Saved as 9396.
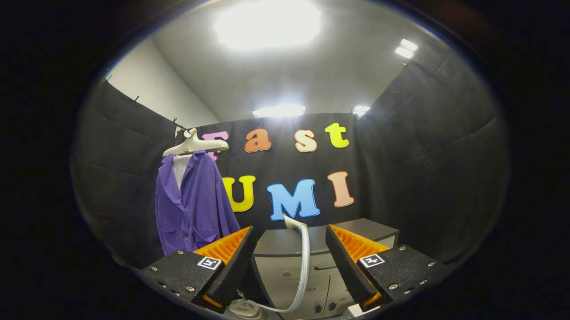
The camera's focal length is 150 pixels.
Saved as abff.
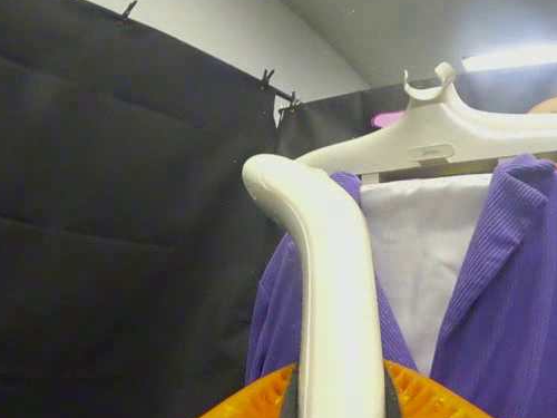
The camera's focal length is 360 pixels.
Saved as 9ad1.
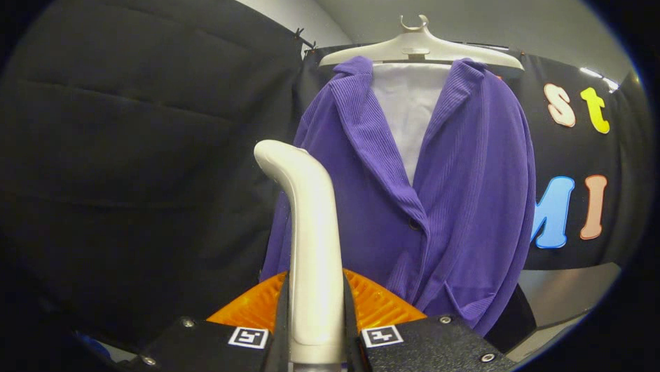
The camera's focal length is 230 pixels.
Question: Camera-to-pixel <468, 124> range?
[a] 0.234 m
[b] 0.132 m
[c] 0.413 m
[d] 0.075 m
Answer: [a] 0.234 m

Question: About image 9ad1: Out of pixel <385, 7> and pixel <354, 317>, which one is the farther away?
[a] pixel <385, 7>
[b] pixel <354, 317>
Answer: [a] pixel <385, 7>

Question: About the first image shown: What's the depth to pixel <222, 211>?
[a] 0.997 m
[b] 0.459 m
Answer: [b] 0.459 m

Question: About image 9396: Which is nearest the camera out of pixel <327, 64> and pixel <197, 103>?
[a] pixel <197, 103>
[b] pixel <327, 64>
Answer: [b] pixel <327, 64>

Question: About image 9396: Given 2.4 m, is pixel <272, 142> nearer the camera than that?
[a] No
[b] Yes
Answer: [b] Yes

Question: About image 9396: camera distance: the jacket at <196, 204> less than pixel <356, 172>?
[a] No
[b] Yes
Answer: [b] Yes

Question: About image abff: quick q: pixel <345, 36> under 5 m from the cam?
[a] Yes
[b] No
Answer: [a] Yes

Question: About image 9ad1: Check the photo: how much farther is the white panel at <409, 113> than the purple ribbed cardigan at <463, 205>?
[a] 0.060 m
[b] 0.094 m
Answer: [a] 0.060 m

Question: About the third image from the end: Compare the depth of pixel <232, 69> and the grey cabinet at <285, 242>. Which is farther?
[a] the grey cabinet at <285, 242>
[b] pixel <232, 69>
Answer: [b] pixel <232, 69>

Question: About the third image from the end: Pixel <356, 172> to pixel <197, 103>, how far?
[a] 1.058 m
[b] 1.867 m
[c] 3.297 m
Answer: [c] 3.297 m

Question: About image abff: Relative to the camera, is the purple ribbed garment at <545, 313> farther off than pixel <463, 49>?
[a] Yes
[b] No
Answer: [b] No

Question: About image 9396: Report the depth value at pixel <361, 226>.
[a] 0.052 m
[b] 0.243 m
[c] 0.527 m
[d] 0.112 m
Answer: [c] 0.527 m

